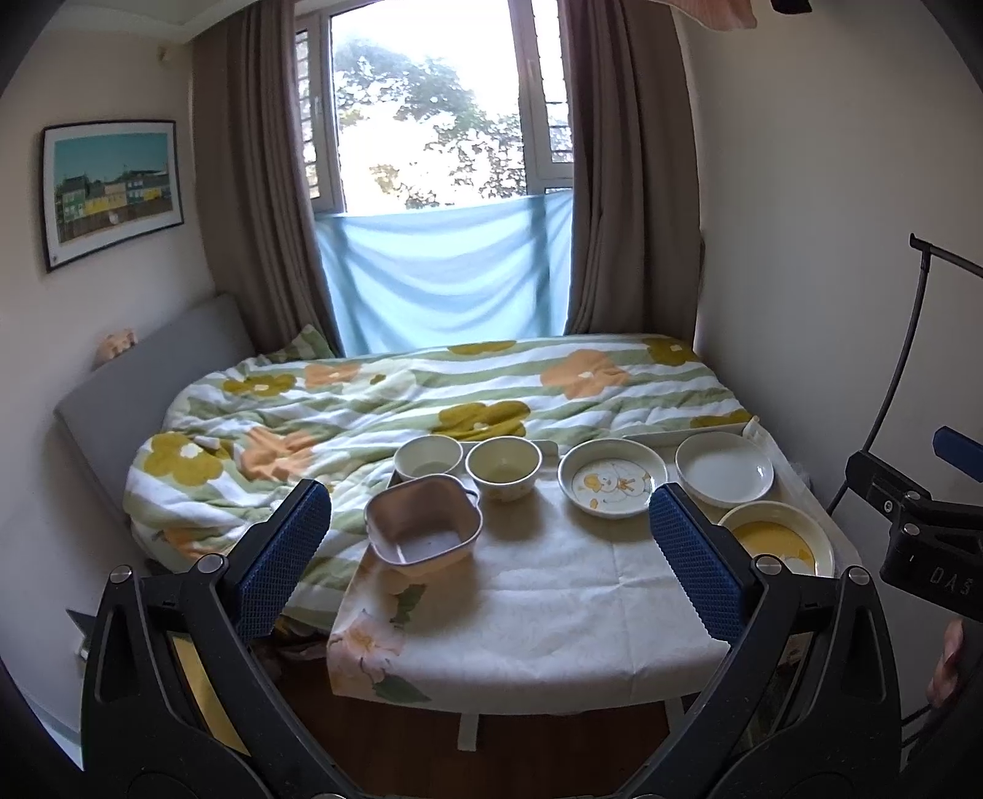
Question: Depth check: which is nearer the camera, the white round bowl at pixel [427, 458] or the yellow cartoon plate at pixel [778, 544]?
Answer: yellow cartoon plate

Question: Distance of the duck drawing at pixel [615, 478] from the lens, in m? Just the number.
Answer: 0.559

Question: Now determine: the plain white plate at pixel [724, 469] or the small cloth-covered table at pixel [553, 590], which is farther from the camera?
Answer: plain white plate

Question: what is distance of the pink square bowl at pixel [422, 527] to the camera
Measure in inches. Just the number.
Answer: 20.0

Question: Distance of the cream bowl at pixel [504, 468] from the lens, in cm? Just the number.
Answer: 58.9

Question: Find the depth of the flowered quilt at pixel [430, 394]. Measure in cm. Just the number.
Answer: 121.1

